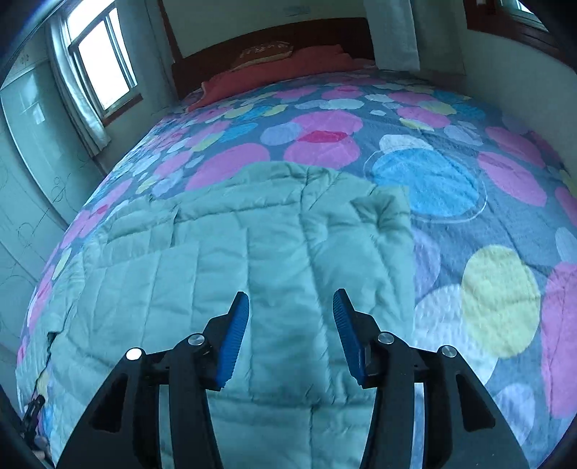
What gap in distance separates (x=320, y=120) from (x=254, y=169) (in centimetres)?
21.4

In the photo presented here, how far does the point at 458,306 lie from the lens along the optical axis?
0.13 metres

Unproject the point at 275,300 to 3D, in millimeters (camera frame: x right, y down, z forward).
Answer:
(-12, 44, 160)

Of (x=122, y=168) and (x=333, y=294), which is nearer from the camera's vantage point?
(x=333, y=294)

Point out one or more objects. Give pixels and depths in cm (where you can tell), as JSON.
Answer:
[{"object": "wall", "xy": [523, 64]}, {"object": "pale green quilted puffer jacket", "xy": [223, 259], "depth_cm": 19.5}, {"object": "red pillow", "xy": [280, 69], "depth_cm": 89.3}]

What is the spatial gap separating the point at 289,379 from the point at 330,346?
3.4 centimetres

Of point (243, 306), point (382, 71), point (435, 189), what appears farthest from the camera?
point (382, 71)

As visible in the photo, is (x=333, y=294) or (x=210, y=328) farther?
(x=333, y=294)

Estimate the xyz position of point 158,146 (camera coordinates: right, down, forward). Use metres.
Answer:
(-0.489, -0.351, 0.647)

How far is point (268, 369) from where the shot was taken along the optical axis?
127 millimetres

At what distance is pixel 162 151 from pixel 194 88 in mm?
1127

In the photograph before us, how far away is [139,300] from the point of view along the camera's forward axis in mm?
181

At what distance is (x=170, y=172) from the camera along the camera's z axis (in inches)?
16.73

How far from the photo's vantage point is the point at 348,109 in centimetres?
41.5

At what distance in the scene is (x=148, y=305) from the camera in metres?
0.18

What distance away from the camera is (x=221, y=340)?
7.5 centimetres

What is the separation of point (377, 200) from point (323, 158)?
0.15 meters

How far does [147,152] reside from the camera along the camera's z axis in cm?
65.0
